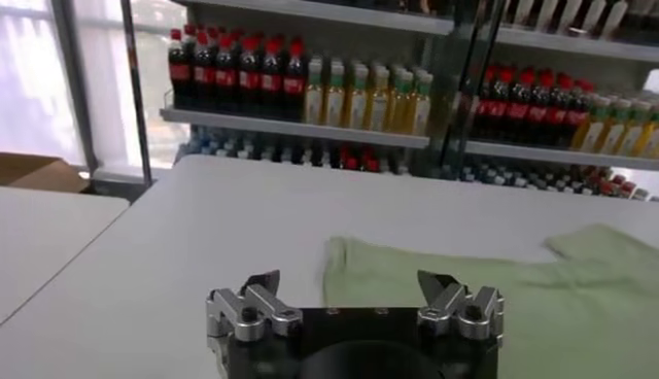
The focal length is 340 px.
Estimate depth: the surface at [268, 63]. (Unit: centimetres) It's roughly 105.2 centimetres from the lens.
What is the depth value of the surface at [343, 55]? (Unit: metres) That's 1.323 metres.
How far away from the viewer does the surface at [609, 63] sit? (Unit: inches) The depth is 55.2 inches.
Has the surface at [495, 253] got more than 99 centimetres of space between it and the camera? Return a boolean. false
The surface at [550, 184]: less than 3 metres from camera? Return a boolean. true
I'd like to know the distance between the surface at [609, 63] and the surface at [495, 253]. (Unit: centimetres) The distance is about 147.5 centimetres.
